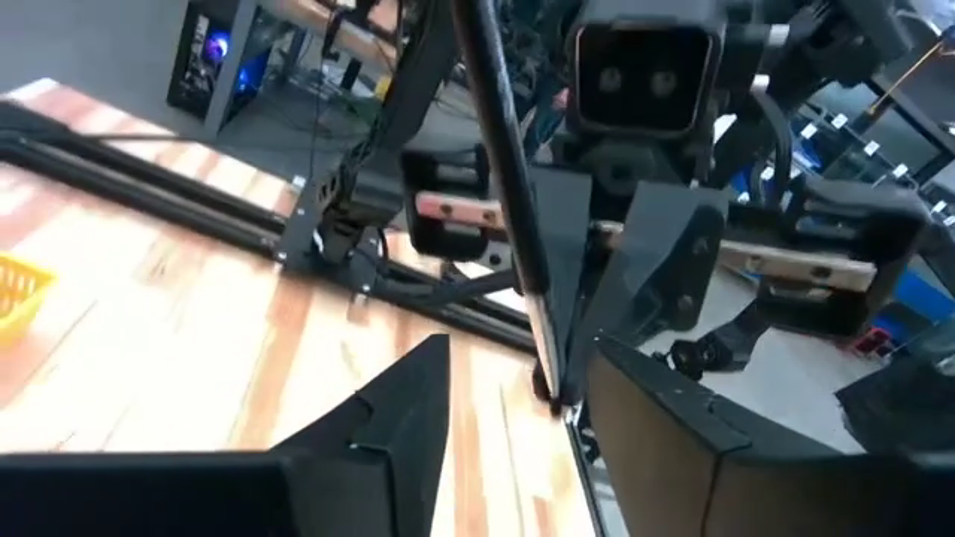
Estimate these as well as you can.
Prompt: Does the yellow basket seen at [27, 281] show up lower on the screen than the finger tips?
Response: No.

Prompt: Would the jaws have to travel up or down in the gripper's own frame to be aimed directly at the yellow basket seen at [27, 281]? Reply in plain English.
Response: In gripper coordinates, the vertical direction toward the yellow basket seen at [27, 281] is down.

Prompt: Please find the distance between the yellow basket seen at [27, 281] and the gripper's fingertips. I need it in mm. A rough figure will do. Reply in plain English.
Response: Measured at the fingertips, my distance to the yellow basket seen at [27, 281] is 446 mm.

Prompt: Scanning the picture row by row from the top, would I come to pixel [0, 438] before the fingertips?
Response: No.

